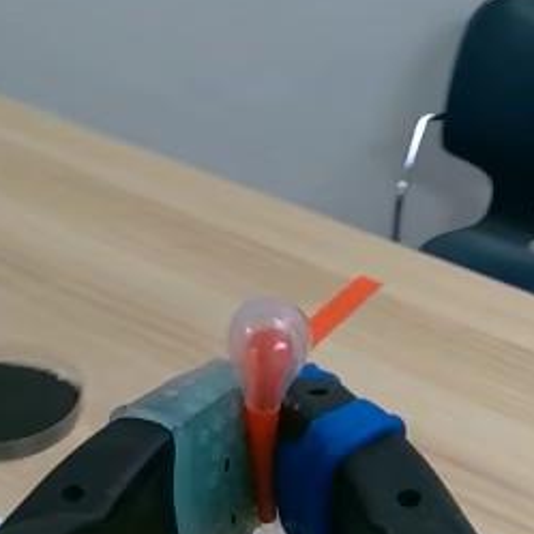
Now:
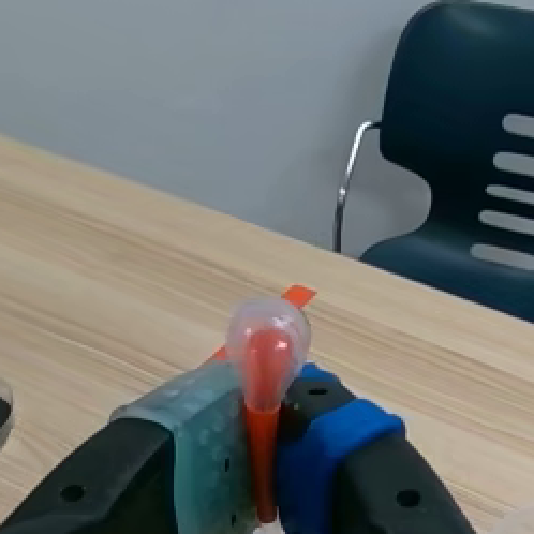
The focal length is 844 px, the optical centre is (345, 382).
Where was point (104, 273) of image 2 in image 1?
[170, 260]
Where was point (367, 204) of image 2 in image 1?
[428, 197]
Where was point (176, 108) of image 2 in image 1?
[238, 98]
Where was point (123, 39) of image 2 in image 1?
[187, 29]
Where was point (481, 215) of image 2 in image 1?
out of view
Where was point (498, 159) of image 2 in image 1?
out of view
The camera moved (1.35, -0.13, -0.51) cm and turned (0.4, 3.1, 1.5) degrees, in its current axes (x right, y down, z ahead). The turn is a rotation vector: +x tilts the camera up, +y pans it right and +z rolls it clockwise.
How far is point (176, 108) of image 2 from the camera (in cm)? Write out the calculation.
Same point in image 1: (238, 98)
Lens distortion: small
With the camera's turn undone = (238, 98) rotated by (-0.4, -3.1, -1.5) degrees = (184, 106)
Parallax in x = 184 - 176 = 8 px, too small to triangulate
Estimated depth ≈ 124.3 cm
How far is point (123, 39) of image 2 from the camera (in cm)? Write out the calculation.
Same point in image 1: (187, 29)
Lens distortion: small
With the camera's turn undone = (187, 29) rotated by (-0.4, -3.1, -1.5) degrees = (130, 37)
Parallax in x = 130 - 123 = 7 px, too small to triangulate
Estimated depth ≈ 116.5 cm
